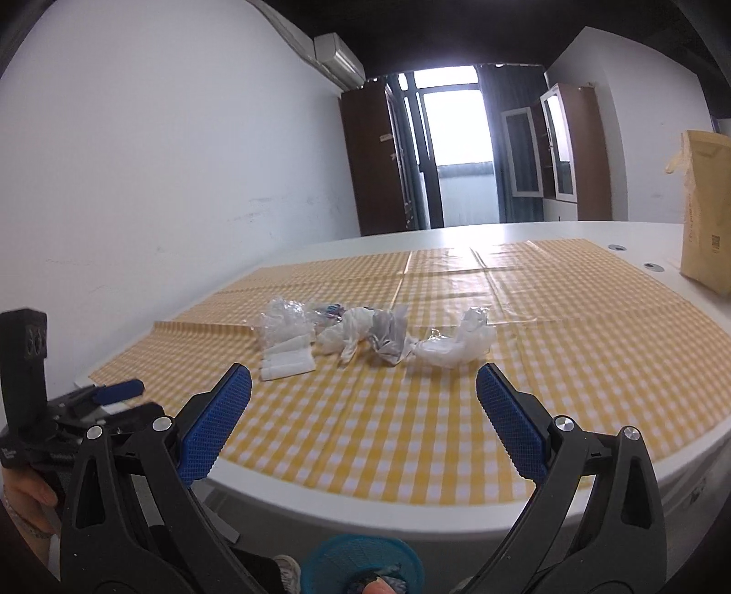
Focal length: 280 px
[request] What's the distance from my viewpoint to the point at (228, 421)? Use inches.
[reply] 3.4 inches
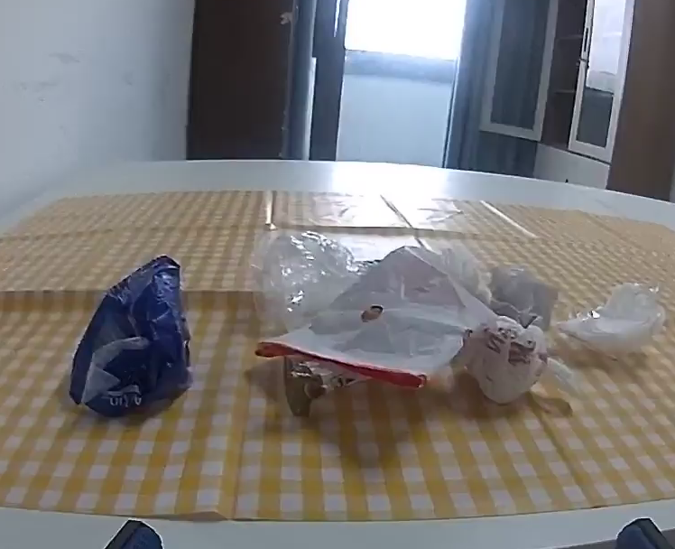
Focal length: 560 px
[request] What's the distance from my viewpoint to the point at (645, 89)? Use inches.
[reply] 94.5 inches
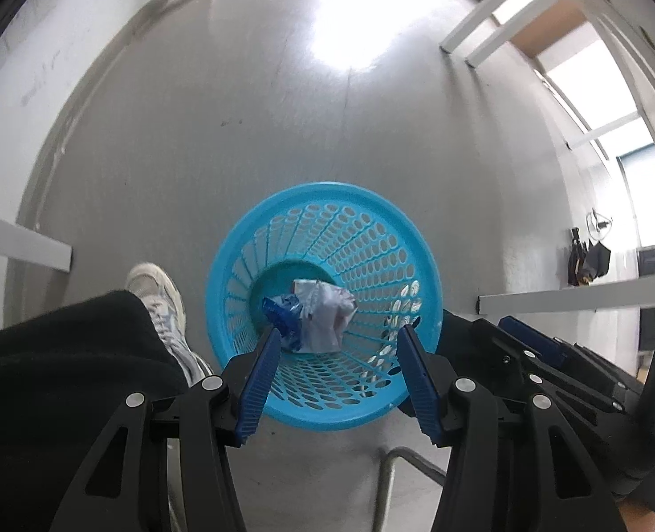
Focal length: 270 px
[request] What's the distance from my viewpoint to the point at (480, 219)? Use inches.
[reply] 27.9 inches
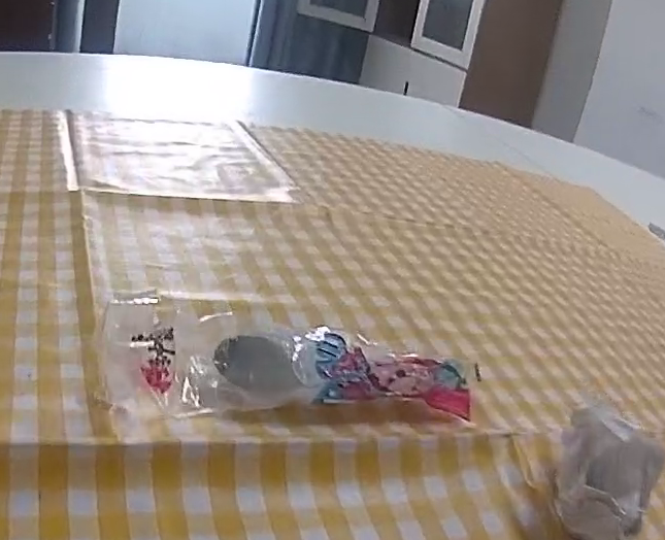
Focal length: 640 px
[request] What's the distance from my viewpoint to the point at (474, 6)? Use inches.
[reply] 97.3 inches
